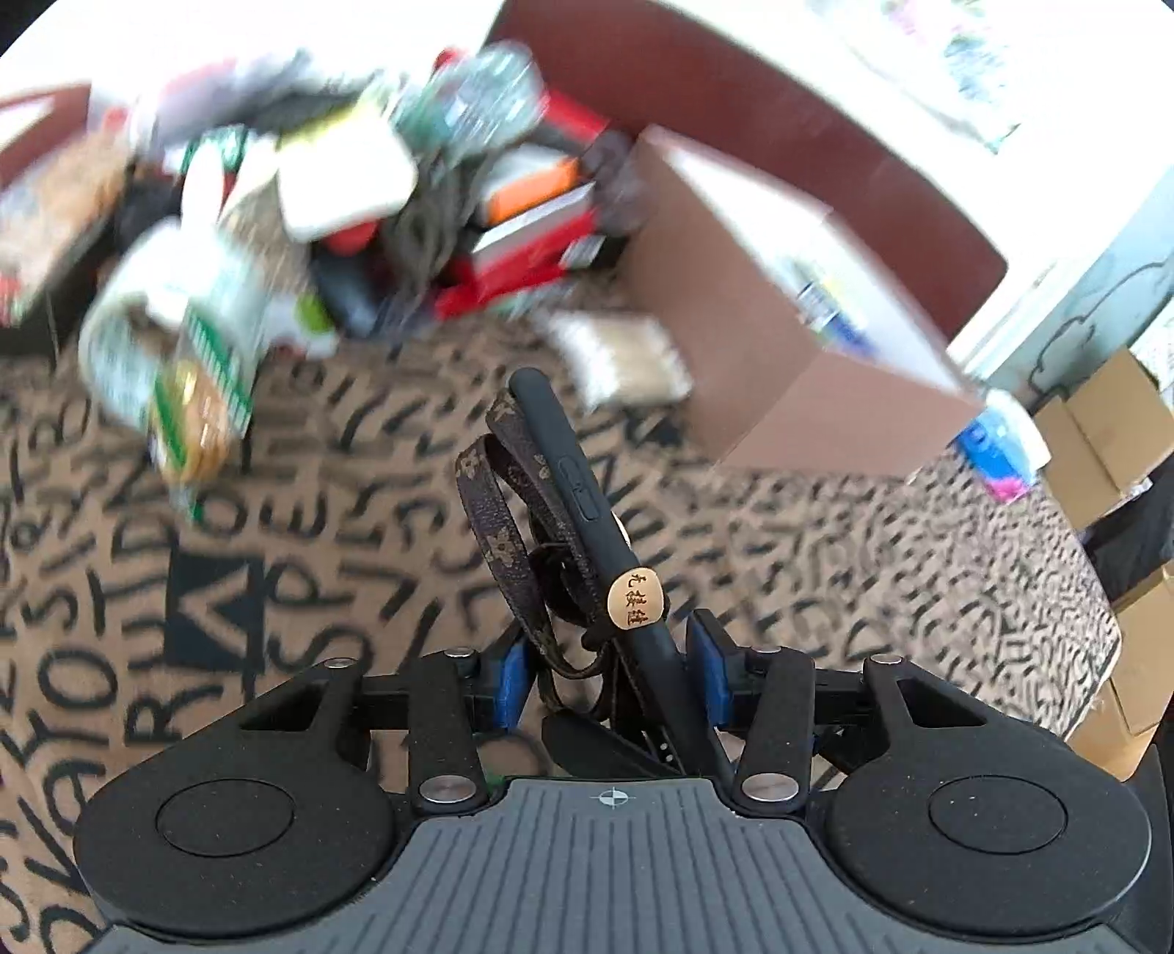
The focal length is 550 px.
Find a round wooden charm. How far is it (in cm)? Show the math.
Pixel: (635, 597)
Edges: (627, 571), (641, 626)
Span in the image = √((641 − 627)² + (626 − 571)²) = 57 px
Real span ≈ 1.3 cm
Distance from the camera = focal length × real span / span in the image = 550 × 1.3 / 57 = 12.5 cm
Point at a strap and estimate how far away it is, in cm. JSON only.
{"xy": [500, 542], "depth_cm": 13.3}
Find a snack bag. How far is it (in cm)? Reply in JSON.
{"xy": [194, 419], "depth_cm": 16.2}
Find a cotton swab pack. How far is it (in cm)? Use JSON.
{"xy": [624, 360], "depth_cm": 34.7}
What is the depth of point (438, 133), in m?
0.240
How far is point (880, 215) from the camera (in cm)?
57.0
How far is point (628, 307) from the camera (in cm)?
43.3
